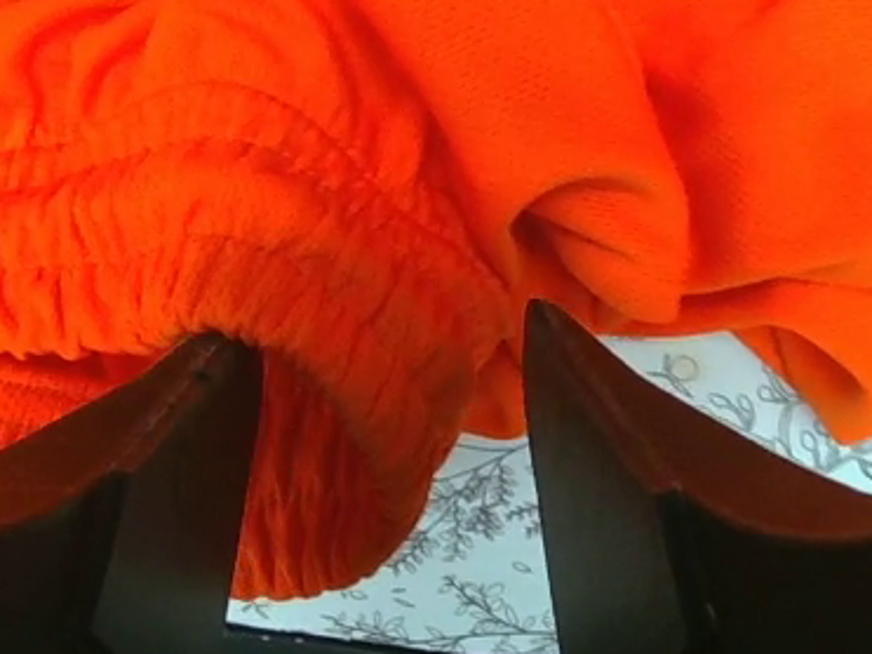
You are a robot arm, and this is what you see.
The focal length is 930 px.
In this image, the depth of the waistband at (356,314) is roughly 15 cm.
